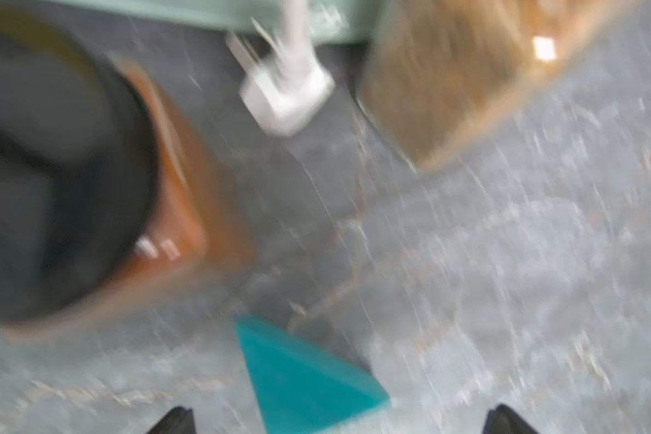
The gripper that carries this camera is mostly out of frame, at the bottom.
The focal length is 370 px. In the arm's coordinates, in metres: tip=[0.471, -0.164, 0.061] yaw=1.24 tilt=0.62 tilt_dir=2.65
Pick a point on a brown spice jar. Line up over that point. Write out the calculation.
Brown spice jar: at (491, 16)
Where the gripper would land: (322, 367)
Offset right in the picture ~ 0.031 m
Offset up in the picture ~ 0.087 m
Picture right, in the arm's axes = (cos(yaw), sin(yaw)) = (cos(1.24), sin(1.24)) = (0.325, 0.946)
Picture up, in the arm's axes = (-sin(yaw), cos(yaw)) = (-0.946, 0.325)
Move = offset right * picture right + offset up * picture up = 0.031 * (0.325, 0.946) + 0.087 * (-0.946, 0.325) = (-0.072, 0.058) m
New position = tip + move = (0.471, -0.164) + (-0.072, 0.058) = (0.399, -0.106) m
Distance to move = sqrt((-0.072)**2 + 0.058**2) = 0.092 m
Lined up already (within 0.02 m)? 0.092 >= 0.02, so no
